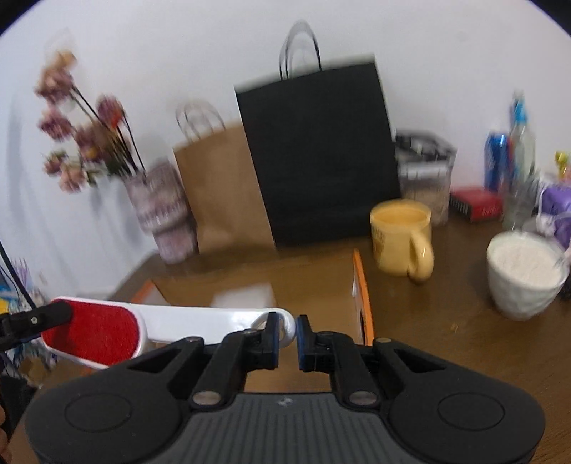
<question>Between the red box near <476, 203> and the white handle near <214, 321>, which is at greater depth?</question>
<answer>red box</answer>
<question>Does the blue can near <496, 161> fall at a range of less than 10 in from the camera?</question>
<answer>no</answer>
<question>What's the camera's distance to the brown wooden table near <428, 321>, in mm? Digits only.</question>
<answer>282</answer>
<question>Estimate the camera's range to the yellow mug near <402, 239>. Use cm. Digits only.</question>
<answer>33.8</answer>
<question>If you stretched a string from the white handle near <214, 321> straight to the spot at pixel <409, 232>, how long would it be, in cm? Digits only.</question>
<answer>28.7</answer>
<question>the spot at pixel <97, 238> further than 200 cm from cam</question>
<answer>no</answer>
